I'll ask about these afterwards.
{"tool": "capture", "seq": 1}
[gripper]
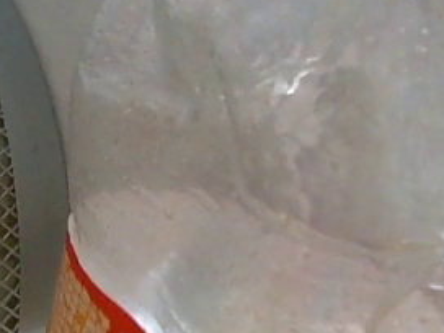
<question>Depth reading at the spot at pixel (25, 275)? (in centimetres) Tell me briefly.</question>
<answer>12.2 cm from the camera.</answer>
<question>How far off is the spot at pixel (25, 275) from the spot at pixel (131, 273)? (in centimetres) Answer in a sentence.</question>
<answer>That's roughly 6.1 cm.</answer>
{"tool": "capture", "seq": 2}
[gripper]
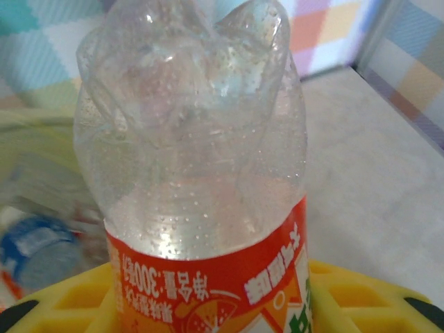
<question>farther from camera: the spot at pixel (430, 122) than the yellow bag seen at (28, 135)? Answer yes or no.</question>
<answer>yes</answer>
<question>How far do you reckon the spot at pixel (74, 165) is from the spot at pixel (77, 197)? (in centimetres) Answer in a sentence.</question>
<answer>My estimate is 6.9 cm.</answer>
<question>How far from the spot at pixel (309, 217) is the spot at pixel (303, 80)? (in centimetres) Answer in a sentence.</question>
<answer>I'd say 38.2 cm.</answer>
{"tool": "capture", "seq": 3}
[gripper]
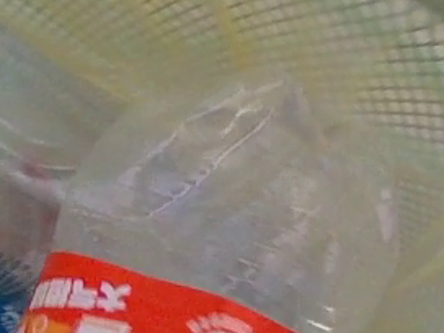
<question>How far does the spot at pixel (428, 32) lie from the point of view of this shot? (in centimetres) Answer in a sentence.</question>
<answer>I'd estimate 10.9 cm.</answer>
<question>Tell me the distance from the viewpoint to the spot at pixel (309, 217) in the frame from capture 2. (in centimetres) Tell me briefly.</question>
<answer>Roughly 49.6 cm from the viewpoint.</answer>
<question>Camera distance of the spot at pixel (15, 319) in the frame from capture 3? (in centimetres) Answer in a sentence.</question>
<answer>It's 15.4 cm away.</answer>
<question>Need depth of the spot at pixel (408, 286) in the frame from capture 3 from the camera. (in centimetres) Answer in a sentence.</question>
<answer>The spot at pixel (408, 286) in the frame from capture 3 sits about 16.5 cm away.</answer>
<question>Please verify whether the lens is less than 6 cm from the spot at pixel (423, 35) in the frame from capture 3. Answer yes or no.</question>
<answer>no</answer>
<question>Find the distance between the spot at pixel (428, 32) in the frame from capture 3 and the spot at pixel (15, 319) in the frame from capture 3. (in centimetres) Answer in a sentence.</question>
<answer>They're about 11.3 cm apart.</answer>
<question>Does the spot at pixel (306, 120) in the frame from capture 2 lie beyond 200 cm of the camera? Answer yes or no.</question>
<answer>no</answer>
